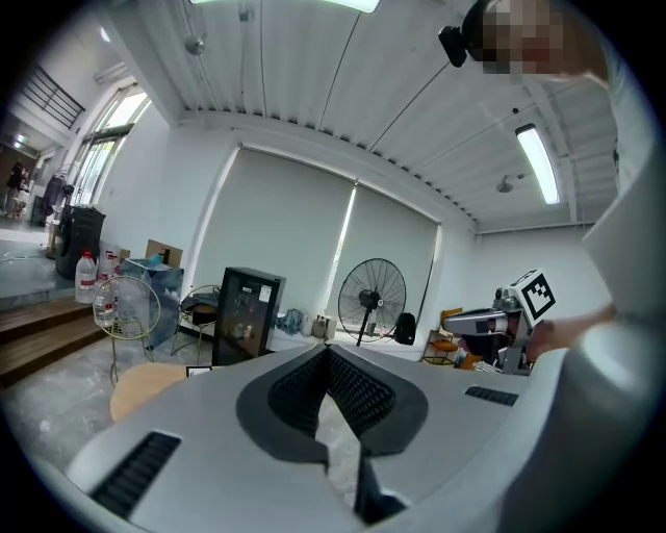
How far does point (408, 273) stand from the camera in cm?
240.3

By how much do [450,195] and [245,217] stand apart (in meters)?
3.135

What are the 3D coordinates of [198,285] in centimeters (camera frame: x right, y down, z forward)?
(-164.8, 24.0, 162.4)

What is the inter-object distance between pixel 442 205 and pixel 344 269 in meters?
1.971

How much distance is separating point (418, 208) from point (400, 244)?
2.407ft

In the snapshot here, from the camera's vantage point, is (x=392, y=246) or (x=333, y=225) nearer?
(x=333, y=225)

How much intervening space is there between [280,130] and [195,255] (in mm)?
1872

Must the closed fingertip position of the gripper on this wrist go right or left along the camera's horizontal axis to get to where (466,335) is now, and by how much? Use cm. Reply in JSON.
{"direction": "right", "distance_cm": 21.1}

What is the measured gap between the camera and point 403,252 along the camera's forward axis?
236.4 centimetres

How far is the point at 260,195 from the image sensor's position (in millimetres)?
1818

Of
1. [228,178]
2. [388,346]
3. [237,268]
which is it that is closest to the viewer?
[237,268]

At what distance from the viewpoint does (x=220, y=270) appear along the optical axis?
1711mm

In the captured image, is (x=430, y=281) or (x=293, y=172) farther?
(x=430, y=281)

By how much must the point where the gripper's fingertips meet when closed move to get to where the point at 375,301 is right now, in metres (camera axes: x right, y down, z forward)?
(0.424, 0.281, 1.347)

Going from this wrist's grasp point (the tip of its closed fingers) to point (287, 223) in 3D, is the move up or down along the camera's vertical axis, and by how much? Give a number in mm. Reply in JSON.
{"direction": "up", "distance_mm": 604}

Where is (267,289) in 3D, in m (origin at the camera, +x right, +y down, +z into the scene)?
(-0.403, 0.152, 0.977)

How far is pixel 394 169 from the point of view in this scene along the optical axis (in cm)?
195.4

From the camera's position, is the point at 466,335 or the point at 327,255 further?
the point at 327,255

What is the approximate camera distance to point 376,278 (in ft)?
4.727

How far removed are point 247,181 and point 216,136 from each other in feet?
2.632

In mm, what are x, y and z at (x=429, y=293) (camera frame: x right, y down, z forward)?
(1727, 461, 2458)

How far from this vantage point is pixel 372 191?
220.2cm

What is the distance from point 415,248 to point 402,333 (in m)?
1.412

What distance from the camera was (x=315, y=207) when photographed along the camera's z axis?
6.566ft

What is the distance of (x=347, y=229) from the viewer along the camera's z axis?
2121 mm

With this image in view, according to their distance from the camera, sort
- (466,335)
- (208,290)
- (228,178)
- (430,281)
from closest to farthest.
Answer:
(466,335) < (208,290) < (228,178) < (430,281)

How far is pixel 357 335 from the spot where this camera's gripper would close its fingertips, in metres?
2.367
